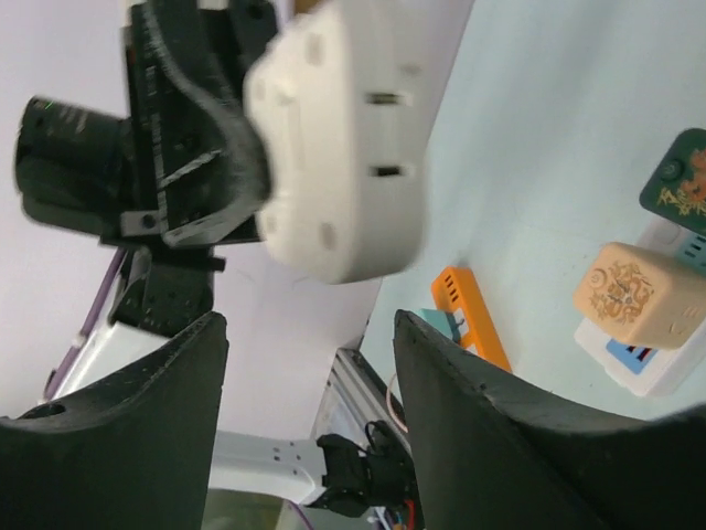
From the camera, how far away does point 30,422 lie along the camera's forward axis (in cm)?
5.8

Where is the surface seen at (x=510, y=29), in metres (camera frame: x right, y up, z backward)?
(0.206, 0.311, -0.644)

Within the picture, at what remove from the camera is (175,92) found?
7.23 inches

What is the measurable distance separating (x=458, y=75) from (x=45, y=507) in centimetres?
78.0

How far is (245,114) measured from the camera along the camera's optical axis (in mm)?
142

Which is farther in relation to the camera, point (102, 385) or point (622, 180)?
point (622, 180)

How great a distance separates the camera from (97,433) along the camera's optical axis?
57 mm

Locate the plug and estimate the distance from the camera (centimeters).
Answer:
[342, 144], 9.1 centimeters

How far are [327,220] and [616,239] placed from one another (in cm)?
42.9

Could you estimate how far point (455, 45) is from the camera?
2.673 feet

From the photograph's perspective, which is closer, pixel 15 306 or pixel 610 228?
pixel 610 228

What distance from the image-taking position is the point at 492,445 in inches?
2.76

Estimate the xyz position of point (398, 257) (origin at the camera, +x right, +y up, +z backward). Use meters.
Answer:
(0.009, 0.001, -0.097)

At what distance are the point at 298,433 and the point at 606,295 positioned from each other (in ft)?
2.454

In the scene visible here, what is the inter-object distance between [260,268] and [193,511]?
2.381 feet

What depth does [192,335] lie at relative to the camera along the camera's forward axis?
11.3 centimetres

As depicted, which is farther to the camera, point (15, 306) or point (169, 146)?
point (15, 306)

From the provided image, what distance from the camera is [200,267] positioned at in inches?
11.39
